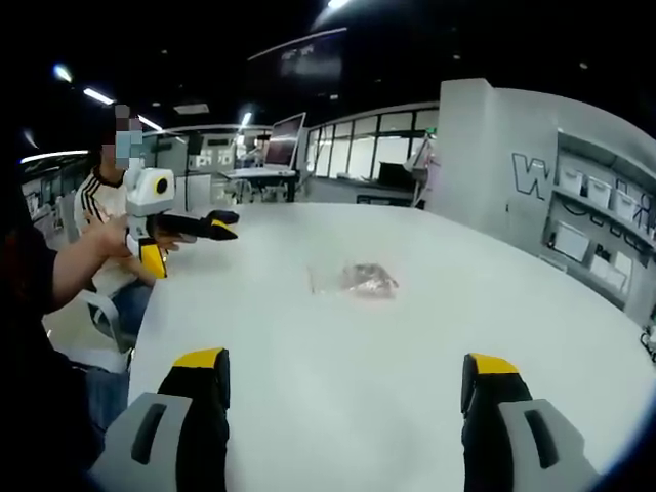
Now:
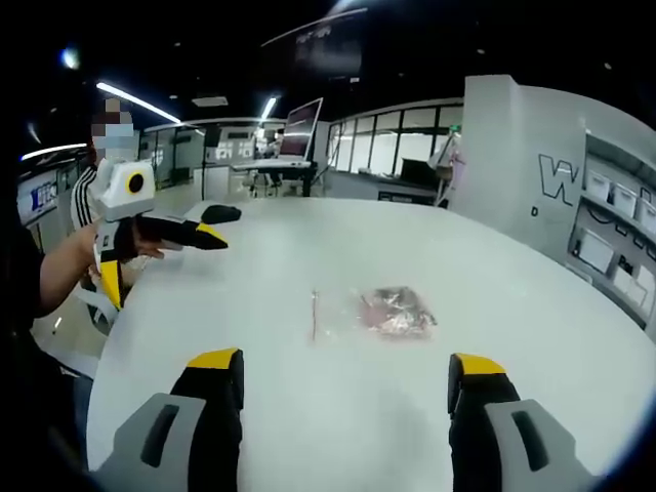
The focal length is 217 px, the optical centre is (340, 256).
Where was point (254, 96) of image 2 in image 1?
[236, 103]
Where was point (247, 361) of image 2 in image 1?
[266, 313]
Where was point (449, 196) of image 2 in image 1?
[425, 197]
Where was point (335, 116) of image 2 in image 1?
[314, 121]
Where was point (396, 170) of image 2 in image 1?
[373, 174]
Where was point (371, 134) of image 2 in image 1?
[349, 139]
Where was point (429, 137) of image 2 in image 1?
[406, 140]
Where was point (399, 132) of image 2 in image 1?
[376, 136]
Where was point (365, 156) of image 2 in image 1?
[343, 161]
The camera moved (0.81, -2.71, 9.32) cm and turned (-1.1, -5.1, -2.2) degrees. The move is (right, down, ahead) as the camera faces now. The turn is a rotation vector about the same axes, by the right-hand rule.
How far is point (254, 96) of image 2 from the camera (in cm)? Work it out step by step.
Same point in image 1: (236, 103)
Lens distortion: too large to triangulate
Depth ≈ 364.2 cm
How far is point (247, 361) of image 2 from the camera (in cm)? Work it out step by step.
Same point in image 1: (266, 313)
Lens distortion: too large to triangulate
Depth ≈ 15.0 cm
